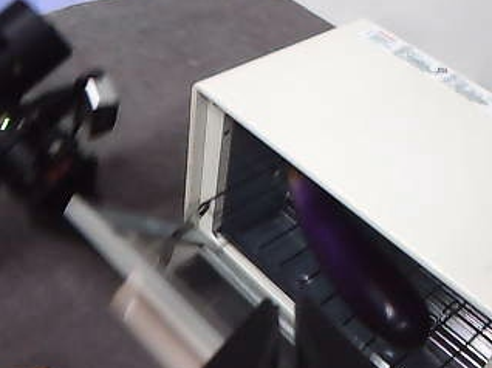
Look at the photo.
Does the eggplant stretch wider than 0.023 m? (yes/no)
yes
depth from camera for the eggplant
It's roughly 0.541 m from the lens.
